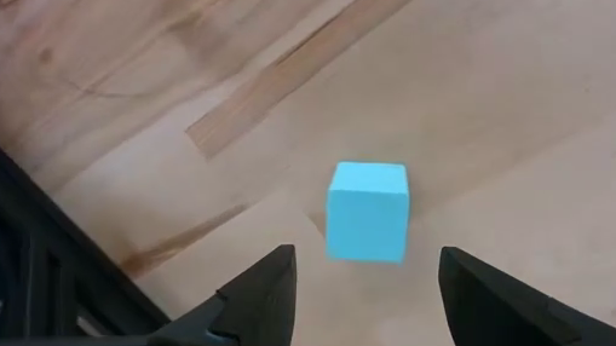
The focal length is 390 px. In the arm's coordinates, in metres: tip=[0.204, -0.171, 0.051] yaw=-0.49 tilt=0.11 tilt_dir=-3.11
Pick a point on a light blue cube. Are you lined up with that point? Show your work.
Light blue cube: at (368, 199)
Going straight down, the gripper lands at: (380, 212)
Error right in the image ≈ -0.005 m
Error up in the image ≈ 0.004 m
Image right, in the arm's axes = (cos(yaw), sin(yaw)) = (cos(-0.49), sin(-0.49)) = (0.882, -0.471)
Image up, in the arm's axes = (-sin(yaw), cos(yaw)) = (0.471, 0.882)
Move = error right × image right + error up × image up = -0.005 × (0.882, -0.471) + 0.004 × (0.471, 0.882) = (-0.003, 0.006) m
New position = tip + move = (0.204, -0.171) + (-0.003, 0.006) = (0.201, -0.165) m
Length of the move = √((-0.003)² + 0.006²) = 0.007 m
Lined up (within 0.02 m)? 0.007 < 0.02, so yes
